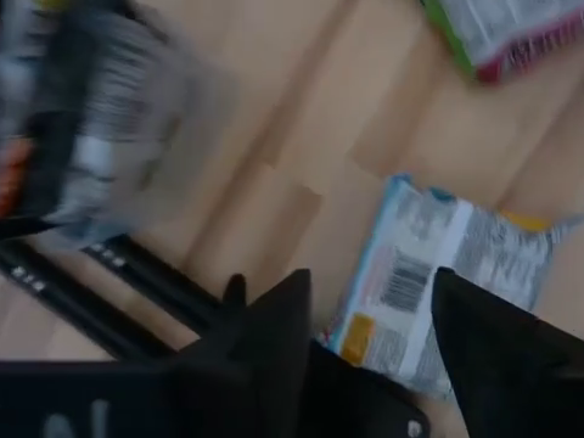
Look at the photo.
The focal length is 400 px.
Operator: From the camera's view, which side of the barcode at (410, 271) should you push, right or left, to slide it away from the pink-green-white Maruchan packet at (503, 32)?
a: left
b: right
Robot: b: right
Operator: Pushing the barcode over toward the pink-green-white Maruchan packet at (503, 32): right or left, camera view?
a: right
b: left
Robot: a: right
